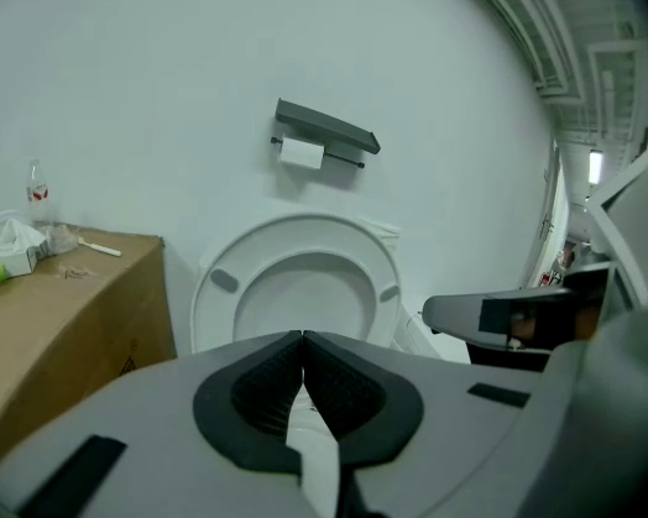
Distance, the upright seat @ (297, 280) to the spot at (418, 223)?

Around 63.0 cm.

